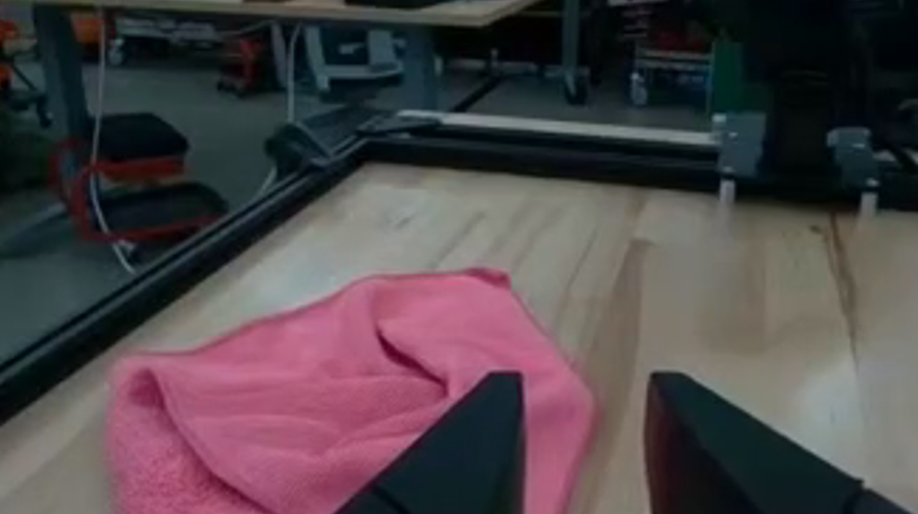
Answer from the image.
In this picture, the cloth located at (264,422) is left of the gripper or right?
Left
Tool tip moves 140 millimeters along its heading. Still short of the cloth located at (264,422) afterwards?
Yes
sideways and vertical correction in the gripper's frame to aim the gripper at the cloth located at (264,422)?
Left by 121 millimeters, down by 143 millimeters
